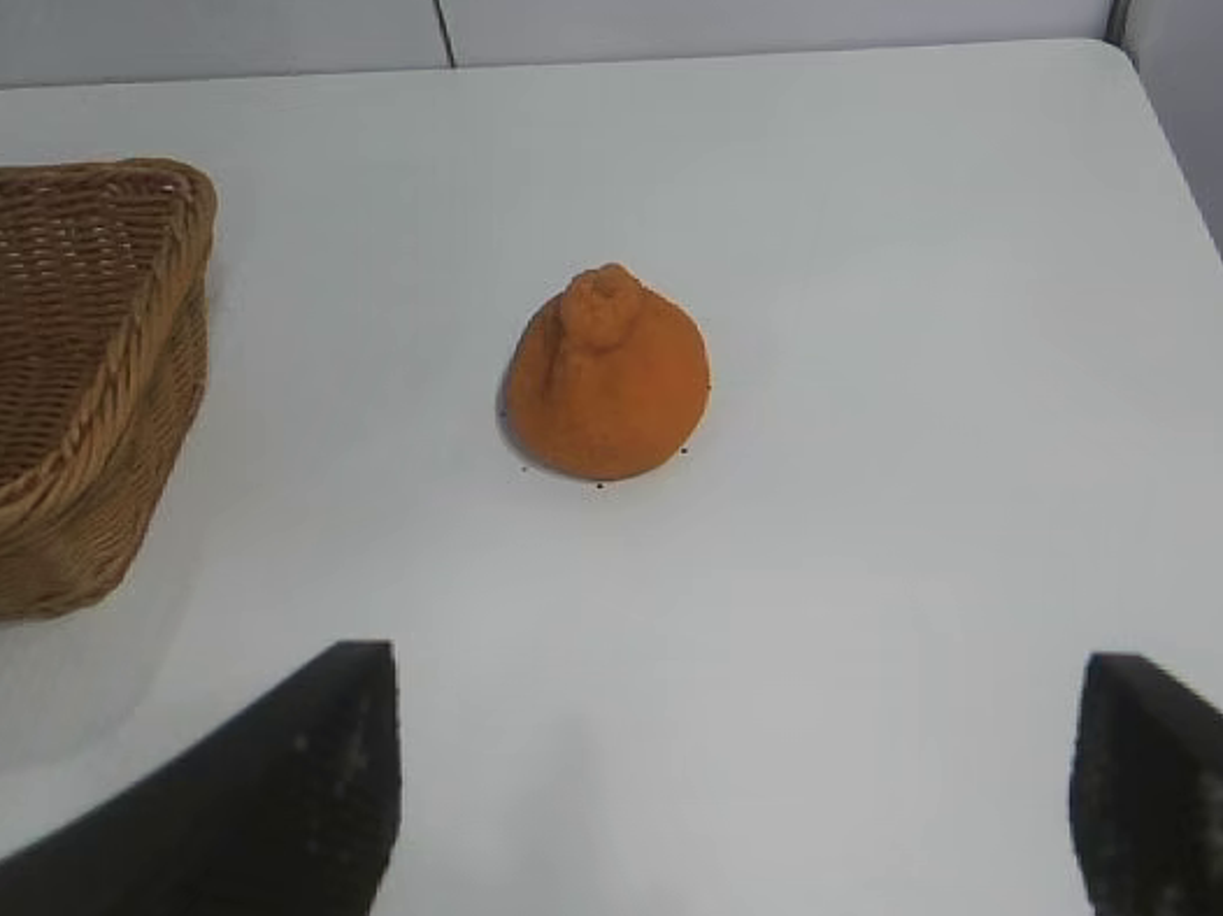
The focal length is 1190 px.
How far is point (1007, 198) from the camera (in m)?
0.596
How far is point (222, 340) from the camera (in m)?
0.543
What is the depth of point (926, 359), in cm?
51.7
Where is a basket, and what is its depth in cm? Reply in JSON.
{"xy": [96, 247], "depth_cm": 49.7}
